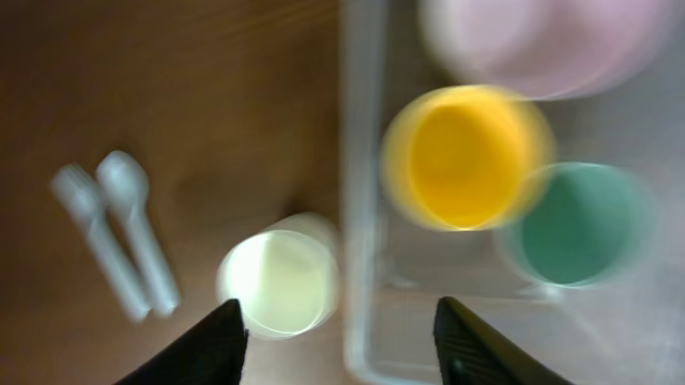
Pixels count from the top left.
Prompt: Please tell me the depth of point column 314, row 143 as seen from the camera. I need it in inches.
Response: 11.7in.

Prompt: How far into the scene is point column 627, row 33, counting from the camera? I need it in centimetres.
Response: 19.3cm.

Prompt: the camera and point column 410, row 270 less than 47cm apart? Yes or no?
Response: Yes.

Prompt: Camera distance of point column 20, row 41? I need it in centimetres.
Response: 31.3cm.

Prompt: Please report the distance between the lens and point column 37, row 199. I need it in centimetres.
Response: 34.7cm.

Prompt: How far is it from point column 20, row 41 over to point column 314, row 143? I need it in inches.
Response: 11.2in.

